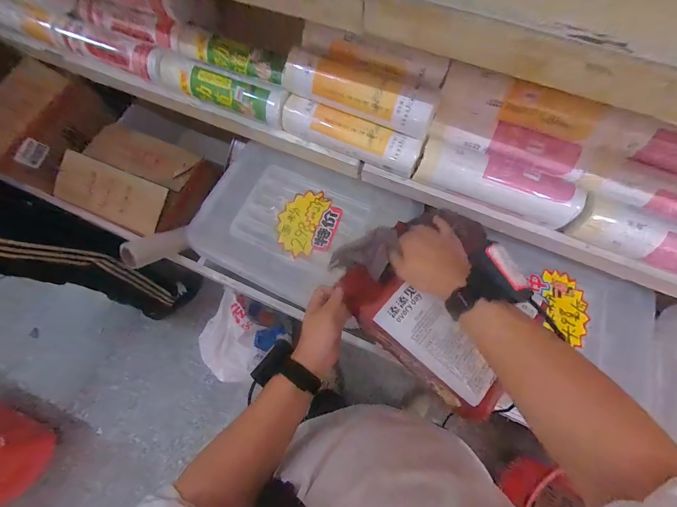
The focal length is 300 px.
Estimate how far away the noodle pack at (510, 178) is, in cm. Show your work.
Endpoints: (422, 155), (582, 211)
Real size ≈ 26.2 cm
Size in pixels = √((582 - 422)² + (211 - 155)²) = 170 px
Depth = focal length × real size / size in pixels = 300 × 26.2 / 170 = 46.2 cm
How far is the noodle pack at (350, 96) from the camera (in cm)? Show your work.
Endpoints: (285, 63), (433, 117)
Real size ≈ 24.1 cm
Size in pixels = √((433 - 285)² + (117 - 63)²) = 158 px
Depth = focal length × real size / size in pixels = 300 × 24.1 / 158 = 45.8 cm
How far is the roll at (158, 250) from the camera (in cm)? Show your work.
Endpoints: (120, 258), (186, 235)
Real size ≈ 15.5 cm
Size in pixels = √((186 - 120)² + (258 - 235)²) = 70 px
Depth = focal length × real size / size in pixels = 300 × 15.5 / 70 = 66.4 cm
